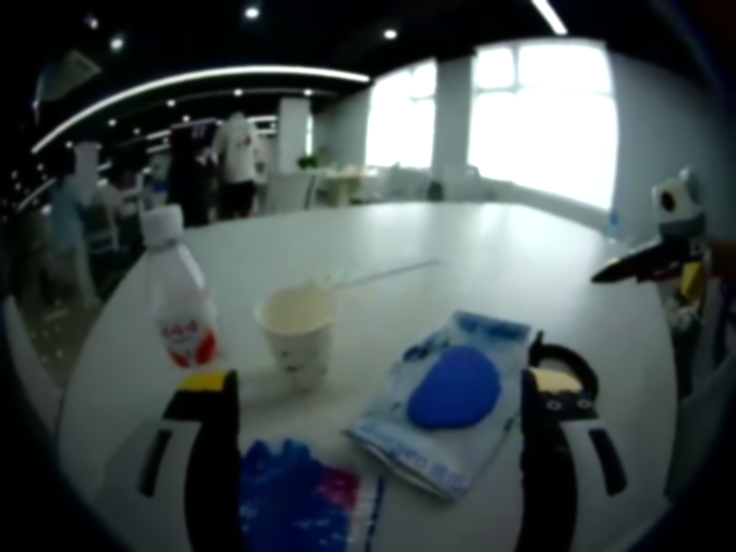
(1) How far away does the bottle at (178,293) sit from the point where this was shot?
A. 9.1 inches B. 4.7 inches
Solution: B
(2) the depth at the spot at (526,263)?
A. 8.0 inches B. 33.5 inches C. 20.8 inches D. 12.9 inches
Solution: C
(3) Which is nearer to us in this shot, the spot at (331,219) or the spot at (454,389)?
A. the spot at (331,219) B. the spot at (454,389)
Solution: B
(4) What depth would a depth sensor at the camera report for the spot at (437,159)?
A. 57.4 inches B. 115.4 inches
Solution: B
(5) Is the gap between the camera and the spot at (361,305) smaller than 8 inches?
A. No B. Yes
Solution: A
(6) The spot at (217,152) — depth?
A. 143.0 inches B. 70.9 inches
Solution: B
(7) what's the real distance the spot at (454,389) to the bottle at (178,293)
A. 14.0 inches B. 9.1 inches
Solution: B
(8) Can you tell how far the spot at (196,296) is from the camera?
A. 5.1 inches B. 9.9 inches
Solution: A
